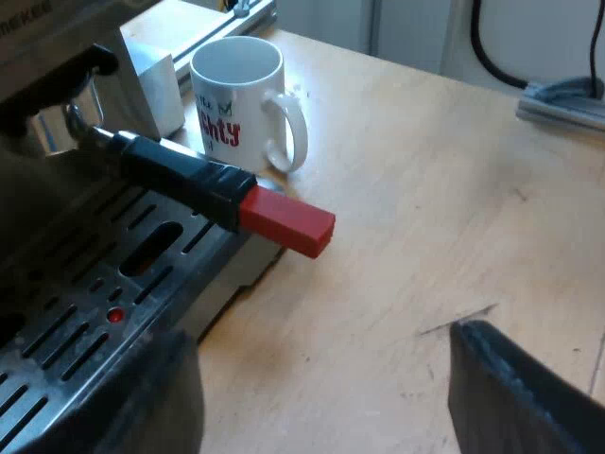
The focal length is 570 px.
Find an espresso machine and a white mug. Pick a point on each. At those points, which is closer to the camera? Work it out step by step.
Espresso machine: at (120, 273), depth ≈ 38.2 cm
White mug: at (242, 103), depth ≈ 48.3 cm
Comparison: 38.2 < 48.3
Closer: espresso machine
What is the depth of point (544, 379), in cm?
9.0
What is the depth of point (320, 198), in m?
0.517
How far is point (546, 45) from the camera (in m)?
1.283
